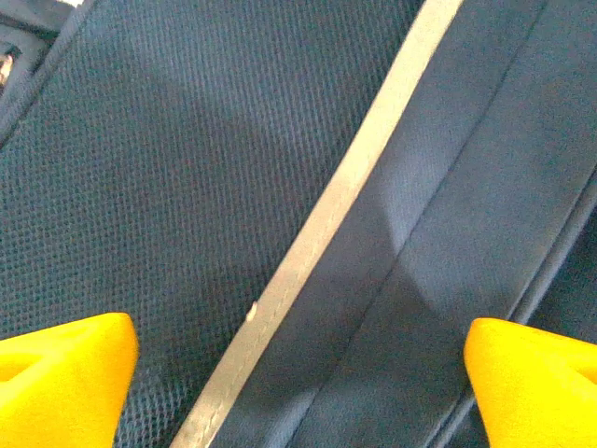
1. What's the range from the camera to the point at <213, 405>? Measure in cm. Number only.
10.5
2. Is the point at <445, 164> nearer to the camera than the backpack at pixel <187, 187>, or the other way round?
point at <445, 164>
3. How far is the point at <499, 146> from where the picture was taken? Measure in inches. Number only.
4.1
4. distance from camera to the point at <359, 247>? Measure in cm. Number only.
10.5
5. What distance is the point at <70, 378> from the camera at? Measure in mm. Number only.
69
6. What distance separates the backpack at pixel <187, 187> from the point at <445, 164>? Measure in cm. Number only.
8.5
